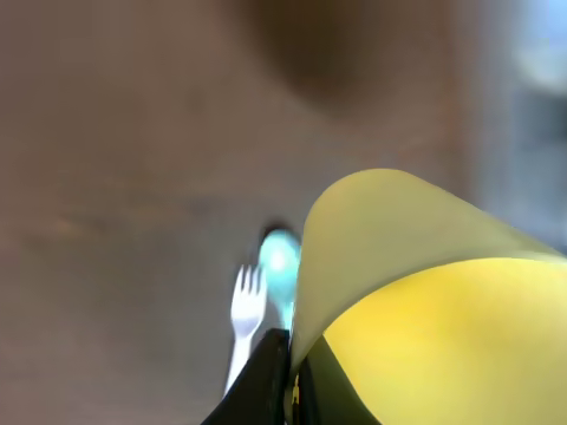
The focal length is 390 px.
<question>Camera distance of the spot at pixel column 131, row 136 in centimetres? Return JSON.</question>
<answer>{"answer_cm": 30.2}</answer>
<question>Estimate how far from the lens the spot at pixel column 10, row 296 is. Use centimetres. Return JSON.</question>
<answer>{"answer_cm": 32.3}</answer>
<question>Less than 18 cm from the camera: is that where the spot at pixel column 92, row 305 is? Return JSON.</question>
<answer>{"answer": false}</answer>
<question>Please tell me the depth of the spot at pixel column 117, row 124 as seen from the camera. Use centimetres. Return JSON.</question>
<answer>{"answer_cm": 30.2}</answer>
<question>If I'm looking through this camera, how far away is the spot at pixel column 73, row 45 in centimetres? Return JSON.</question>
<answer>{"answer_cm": 29.5}</answer>
